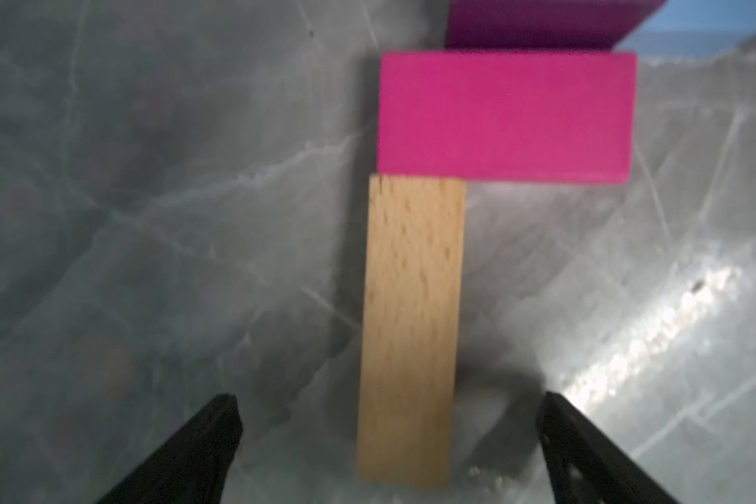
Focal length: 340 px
> How distant is the magenta brick near (501, 116) from the gripper fingertips? No need to be exact.
8 centimetres
